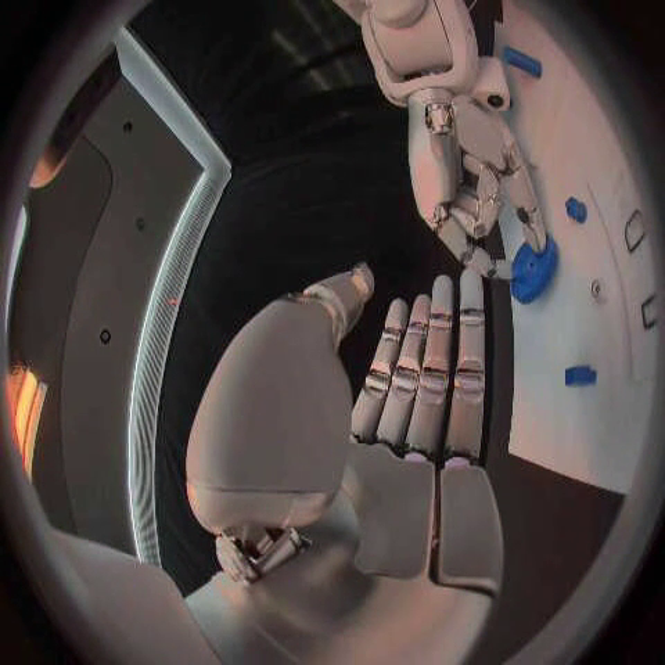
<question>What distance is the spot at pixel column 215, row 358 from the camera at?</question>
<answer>64 centimeters</answer>
